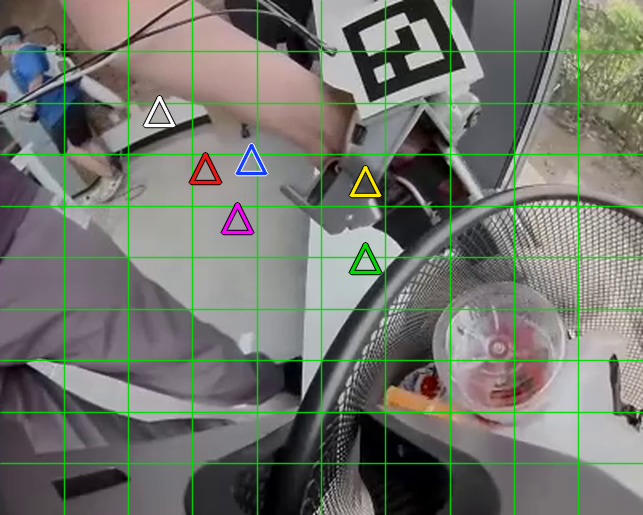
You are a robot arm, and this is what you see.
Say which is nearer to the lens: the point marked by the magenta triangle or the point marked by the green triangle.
The point marked by the green triangle is in front.

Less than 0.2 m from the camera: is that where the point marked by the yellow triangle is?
yes

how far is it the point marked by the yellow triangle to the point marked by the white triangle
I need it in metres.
2.56 m or so.

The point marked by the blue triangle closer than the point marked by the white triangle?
yes

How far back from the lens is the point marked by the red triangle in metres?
About 1.52 m from the camera.

